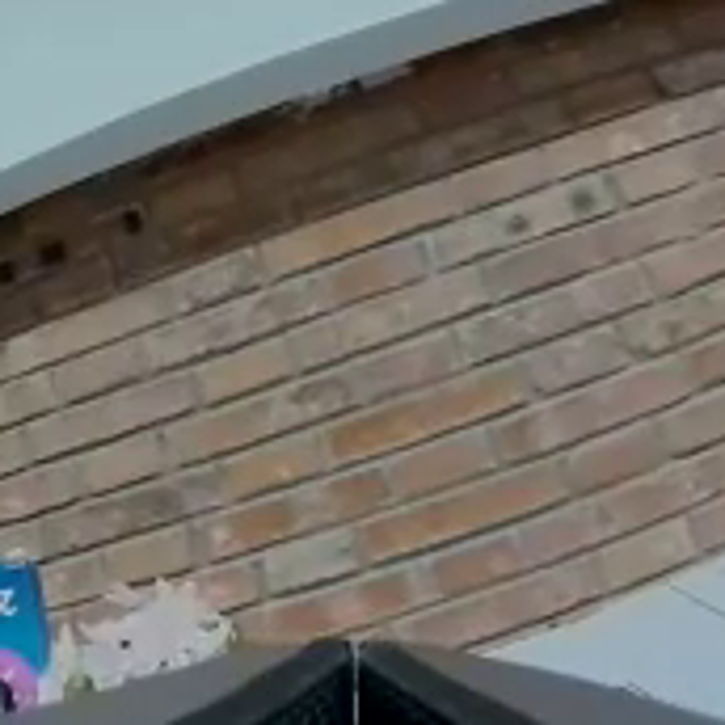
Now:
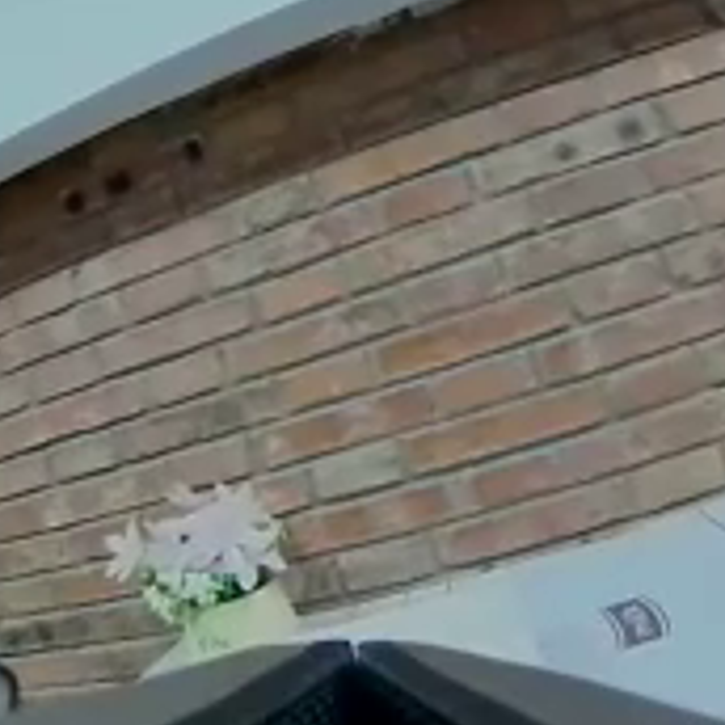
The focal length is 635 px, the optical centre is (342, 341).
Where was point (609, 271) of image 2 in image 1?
[565, 345]
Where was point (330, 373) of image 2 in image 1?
[279, 456]
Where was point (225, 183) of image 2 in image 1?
[166, 255]
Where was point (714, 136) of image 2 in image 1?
[665, 207]
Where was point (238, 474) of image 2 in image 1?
[180, 567]
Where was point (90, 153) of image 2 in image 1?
[22, 221]
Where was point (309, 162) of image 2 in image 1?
[255, 235]
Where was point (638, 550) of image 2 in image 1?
[610, 629]
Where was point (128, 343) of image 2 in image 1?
[59, 425]
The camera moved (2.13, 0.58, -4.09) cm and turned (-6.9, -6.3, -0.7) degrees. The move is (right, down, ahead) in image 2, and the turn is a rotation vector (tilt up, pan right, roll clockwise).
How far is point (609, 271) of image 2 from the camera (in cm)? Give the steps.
Match in image 1: (565, 345)
Lens distortion: too large to triangulate
Estimated depth ≈ 72.1 cm
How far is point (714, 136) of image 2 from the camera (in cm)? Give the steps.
Match in image 1: (665, 207)
Lens distortion: too large to triangulate
Estimated depth ≈ 69.6 cm
